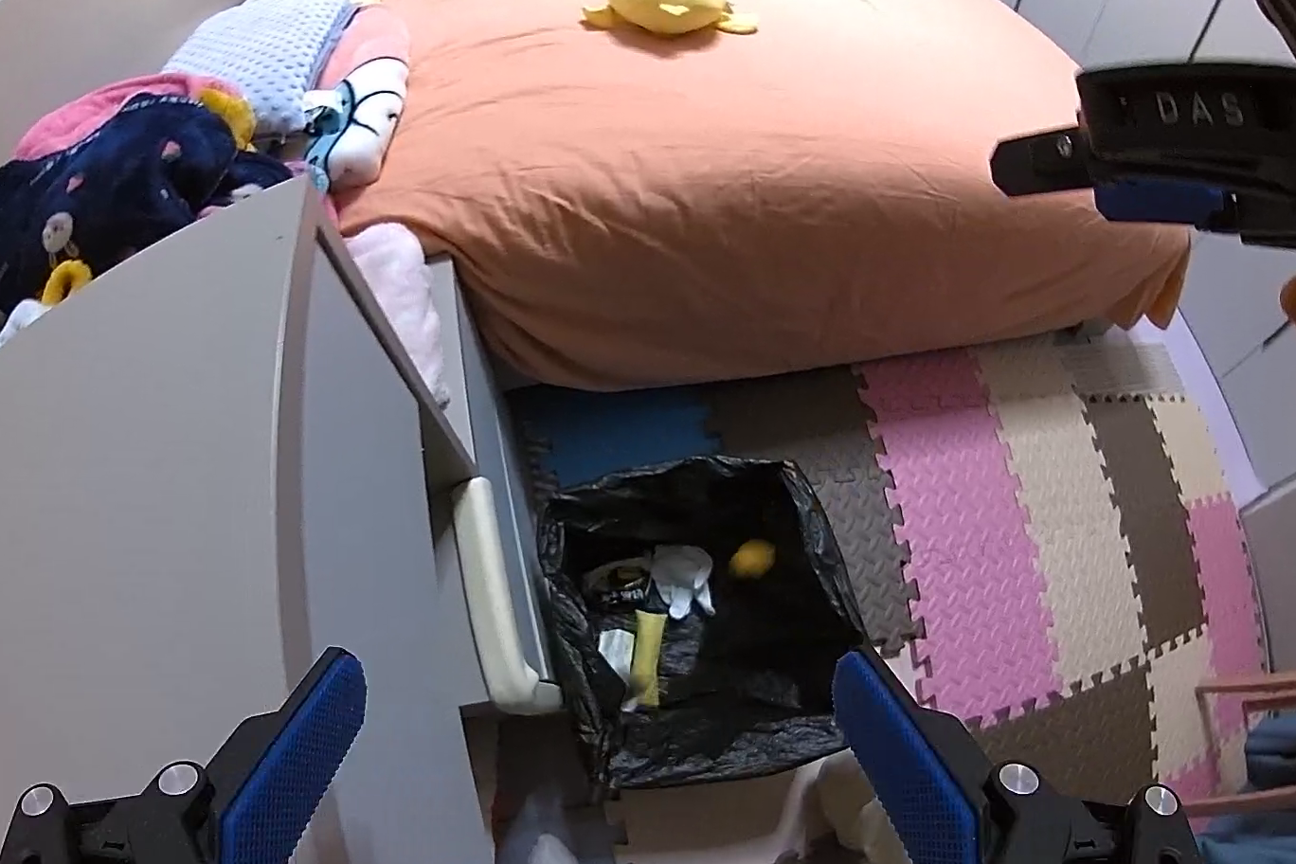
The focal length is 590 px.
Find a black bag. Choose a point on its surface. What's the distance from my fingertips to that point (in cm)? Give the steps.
Where the fingertips would meet: pixel (603, 658), depth ≈ 13.1 cm
Black bag: pixel (744, 677), depth ≈ 76.6 cm
Ahead = object depth - fingertip depth = 76.6 - 13.1 = 63.5 cm
Right of the fingertips ≈ 19.2 cm
Down from the fingertips ≈ 20.1 cm
Distance = √(ahead² + right² + down²) = √(63.5² + 19.2² + 20.1²) = 69.3 cm
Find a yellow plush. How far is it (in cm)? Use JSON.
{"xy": [655, 6], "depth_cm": 61.4}
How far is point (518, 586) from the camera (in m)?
0.608
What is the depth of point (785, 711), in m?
0.678
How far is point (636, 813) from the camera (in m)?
0.769
